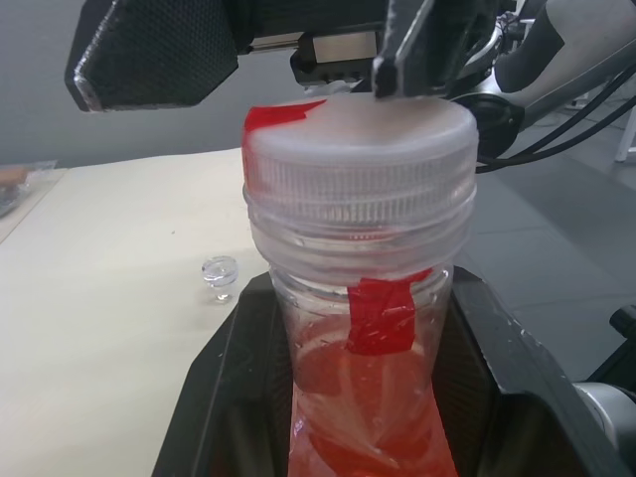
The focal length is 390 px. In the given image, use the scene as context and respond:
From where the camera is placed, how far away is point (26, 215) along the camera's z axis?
466 millimetres

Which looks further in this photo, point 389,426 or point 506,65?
point 506,65

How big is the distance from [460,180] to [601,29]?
0.839ft

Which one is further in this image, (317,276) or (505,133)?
(505,133)

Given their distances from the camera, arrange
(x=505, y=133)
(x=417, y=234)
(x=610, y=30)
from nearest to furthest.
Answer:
(x=417, y=234)
(x=610, y=30)
(x=505, y=133)

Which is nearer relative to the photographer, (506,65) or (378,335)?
(378,335)

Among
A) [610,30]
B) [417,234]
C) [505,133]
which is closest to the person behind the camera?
[417,234]

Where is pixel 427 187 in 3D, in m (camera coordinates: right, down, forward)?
(0.015, -0.007, 0.055)

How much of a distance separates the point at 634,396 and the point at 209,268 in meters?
0.411

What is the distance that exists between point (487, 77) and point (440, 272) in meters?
0.282

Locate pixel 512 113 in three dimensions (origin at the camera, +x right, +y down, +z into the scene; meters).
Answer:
(0.150, -0.095, 0.300)

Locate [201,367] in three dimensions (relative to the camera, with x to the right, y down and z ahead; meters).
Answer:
(-0.019, 0.021, 0.061)

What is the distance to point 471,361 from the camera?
0.193ft

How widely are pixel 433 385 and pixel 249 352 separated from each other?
0.037 metres

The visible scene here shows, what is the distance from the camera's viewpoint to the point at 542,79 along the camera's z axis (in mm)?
269

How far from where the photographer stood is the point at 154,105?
65 mm

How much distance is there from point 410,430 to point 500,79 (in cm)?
29.0

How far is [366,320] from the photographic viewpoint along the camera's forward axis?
6.1cm

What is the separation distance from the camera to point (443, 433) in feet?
0.252

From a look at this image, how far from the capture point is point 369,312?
0.060 m

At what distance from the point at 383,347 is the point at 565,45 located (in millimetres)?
274

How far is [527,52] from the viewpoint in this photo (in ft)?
0.858

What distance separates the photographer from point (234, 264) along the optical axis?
322 millimetres
